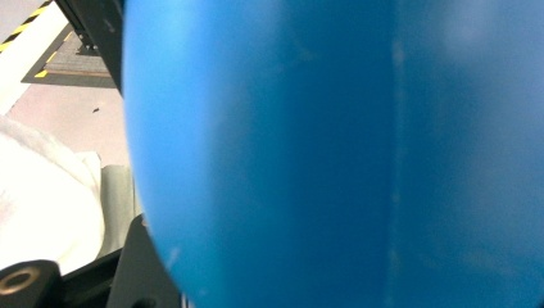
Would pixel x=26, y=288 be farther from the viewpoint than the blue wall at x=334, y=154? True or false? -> true
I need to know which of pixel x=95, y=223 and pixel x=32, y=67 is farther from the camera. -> pixel x=32, y=67
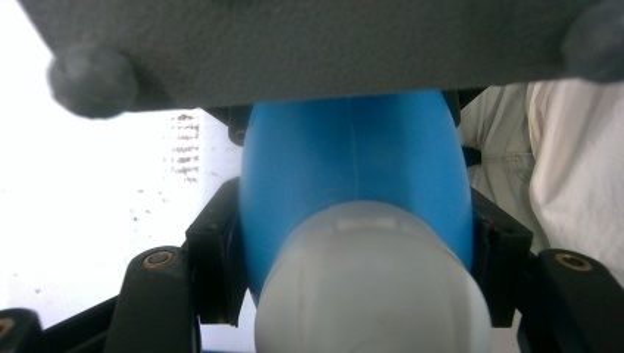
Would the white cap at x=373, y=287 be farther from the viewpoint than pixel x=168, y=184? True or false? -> false
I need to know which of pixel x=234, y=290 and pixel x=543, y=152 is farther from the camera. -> pixel x=543, y=152
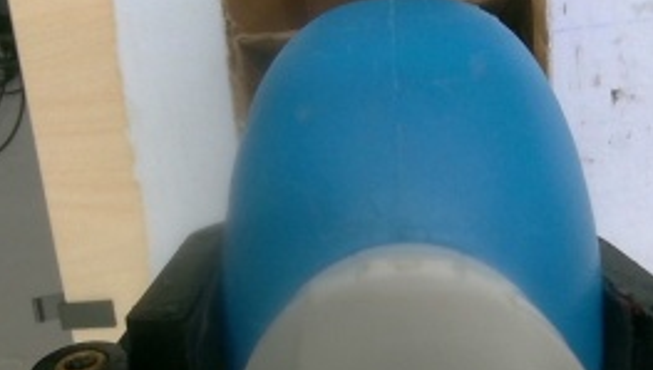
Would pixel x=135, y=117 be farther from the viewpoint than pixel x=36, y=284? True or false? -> false
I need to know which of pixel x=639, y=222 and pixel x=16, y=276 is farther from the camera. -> pixel x=16, y=276
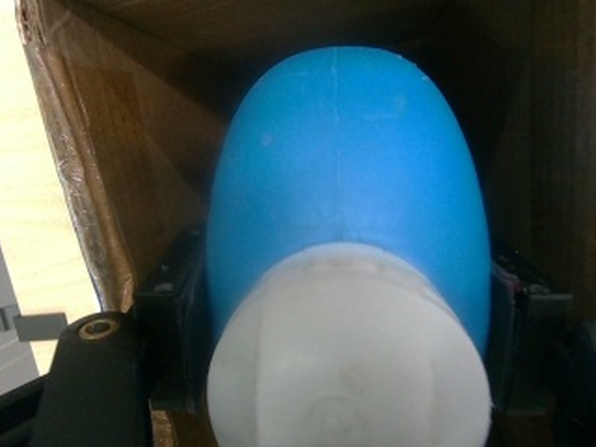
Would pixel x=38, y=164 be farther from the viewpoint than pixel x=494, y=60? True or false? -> true
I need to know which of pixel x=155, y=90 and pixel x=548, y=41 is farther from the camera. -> pixel x=155, y=90
